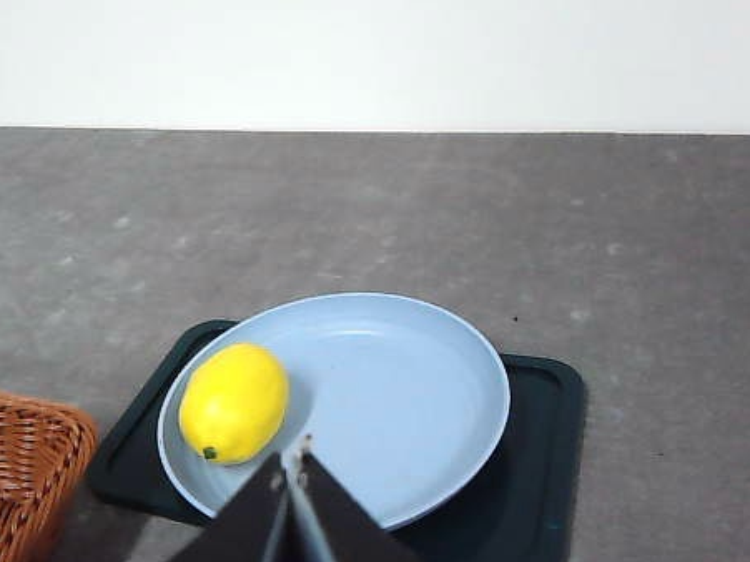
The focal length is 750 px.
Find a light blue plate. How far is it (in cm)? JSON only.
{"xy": [398, 394], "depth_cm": 44.3}
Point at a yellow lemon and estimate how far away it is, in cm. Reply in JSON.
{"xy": [231, 413], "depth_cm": 39.6}
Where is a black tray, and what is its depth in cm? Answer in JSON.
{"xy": [498, 537], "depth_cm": 36.4}
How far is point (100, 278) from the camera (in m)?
0.626
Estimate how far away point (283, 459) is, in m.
0.123
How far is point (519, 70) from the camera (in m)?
0.680
